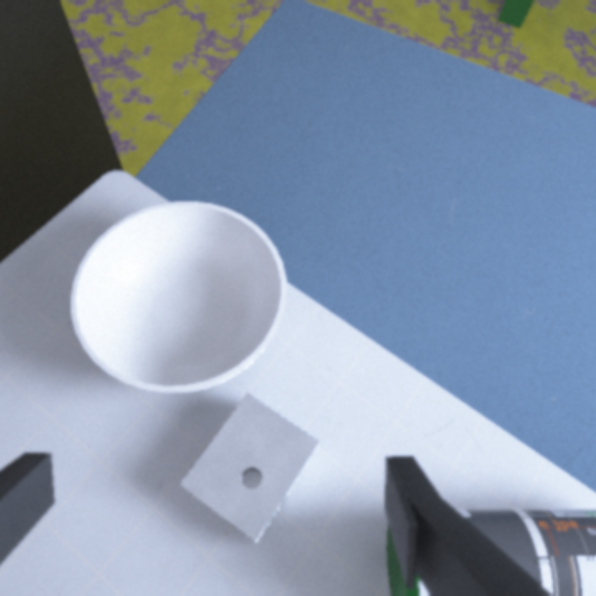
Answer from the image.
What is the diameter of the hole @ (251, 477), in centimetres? Around 1cm.
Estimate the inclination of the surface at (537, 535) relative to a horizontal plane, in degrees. Around 30 degrees.
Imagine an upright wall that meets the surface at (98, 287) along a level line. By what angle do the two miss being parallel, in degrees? Around 29 degrees.
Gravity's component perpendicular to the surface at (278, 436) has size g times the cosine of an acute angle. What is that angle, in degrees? Around 0 degrees.
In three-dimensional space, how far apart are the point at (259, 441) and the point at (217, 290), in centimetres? Around 11cm.
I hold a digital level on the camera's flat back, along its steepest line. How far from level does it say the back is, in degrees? Around 27 degrees.
